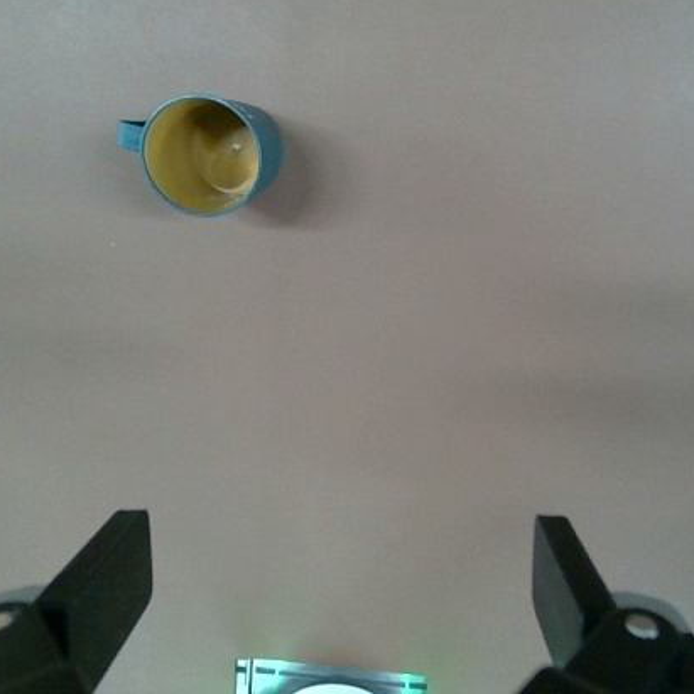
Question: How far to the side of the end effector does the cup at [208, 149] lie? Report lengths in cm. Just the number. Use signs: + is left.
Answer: 13.3

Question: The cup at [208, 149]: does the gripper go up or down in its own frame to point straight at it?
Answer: up

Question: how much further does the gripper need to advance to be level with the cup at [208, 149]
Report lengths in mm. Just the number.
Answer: 384

